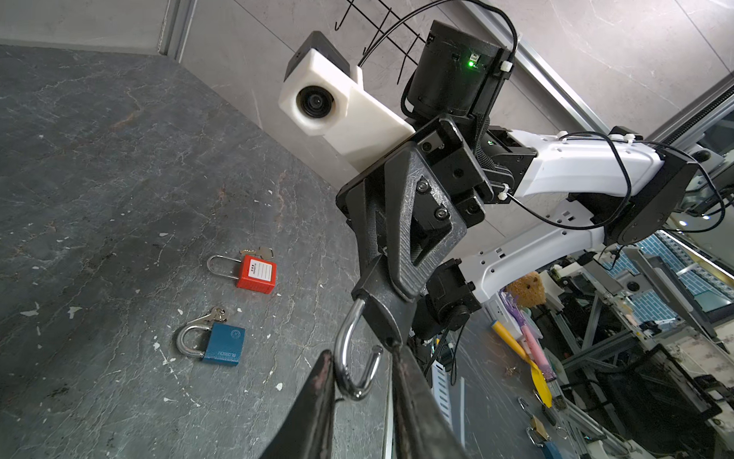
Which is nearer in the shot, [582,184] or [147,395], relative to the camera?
[147,395]

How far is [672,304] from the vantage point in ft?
1.784

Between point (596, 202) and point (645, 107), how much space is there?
0.390m

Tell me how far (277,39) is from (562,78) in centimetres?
64.2

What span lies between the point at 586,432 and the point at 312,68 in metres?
0.943

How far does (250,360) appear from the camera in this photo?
0.301 metres

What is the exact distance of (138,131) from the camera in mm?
398

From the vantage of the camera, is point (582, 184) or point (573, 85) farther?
point (573, 85)

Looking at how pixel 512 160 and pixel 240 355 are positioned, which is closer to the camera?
pixel 512 160

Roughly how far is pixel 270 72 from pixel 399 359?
2.375 ft

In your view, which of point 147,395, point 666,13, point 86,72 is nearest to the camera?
point 147,395

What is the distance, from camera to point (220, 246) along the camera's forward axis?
1.204ft

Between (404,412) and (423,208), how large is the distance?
0.369 feet

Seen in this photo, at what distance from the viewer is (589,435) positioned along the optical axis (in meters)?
0.661

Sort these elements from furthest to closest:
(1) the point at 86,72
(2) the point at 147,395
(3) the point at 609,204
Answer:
(1) the point at 86,72 > (3) the point at 609,204 > (2) the point at 147,395

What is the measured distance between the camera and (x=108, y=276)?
0.871 feet

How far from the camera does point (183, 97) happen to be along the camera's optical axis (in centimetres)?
52.5

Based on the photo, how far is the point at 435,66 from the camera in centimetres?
20.0

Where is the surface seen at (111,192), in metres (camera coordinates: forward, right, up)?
(0.317, -0.316, 0.043)

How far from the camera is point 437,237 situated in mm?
161

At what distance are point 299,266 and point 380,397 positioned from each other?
0.219m

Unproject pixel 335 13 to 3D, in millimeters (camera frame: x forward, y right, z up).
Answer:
(552, -70, 446)

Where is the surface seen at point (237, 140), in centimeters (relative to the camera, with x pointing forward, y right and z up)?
(54.9, -27.8, 18.0)
